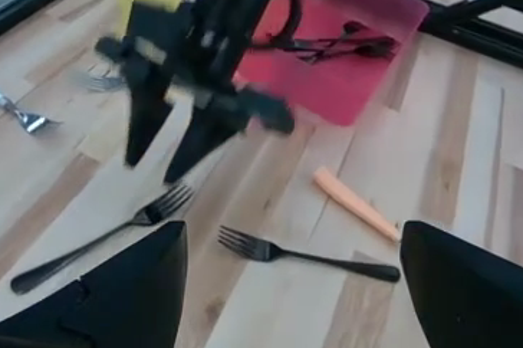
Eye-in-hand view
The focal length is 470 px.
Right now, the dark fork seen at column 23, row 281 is 34.9 cm from the gripper tips.
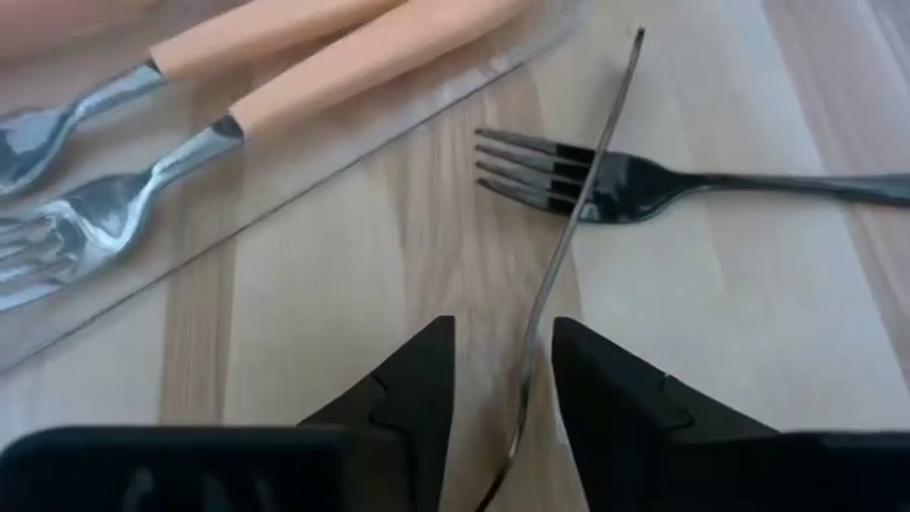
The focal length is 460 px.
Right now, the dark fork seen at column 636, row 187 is 6.0 cm from the gripper tips.
